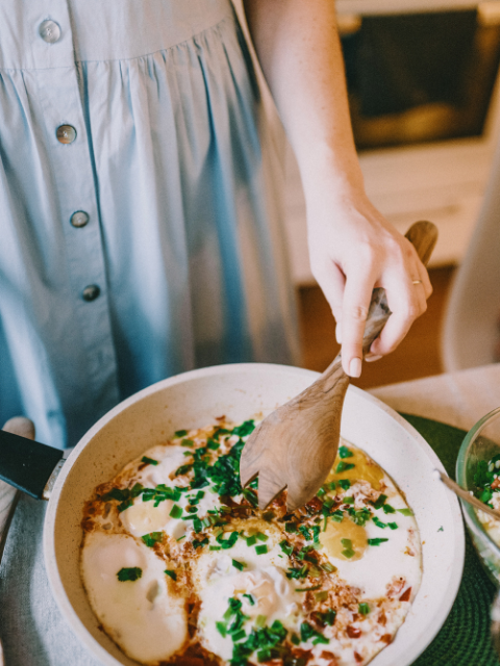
In this image, the depth of the spatula handle seen at (379, 298) is roughly 0.532 m.
The surface at (151, 286) lies at roughly 0.640 m from the camera.
Out of the surface at (235, 68) and the wooden spatula, the one further from the camera is the surface at (235, 68).
From the lens, the surface at (234, 230) is about 0.674 m away.
The camera depth at the surface at (25, 309) is 0.591 m.
Straight-line distance, the wooden spatula seen at (315, 415) to the spatula handle seen at (379, 298): 0.099 m.
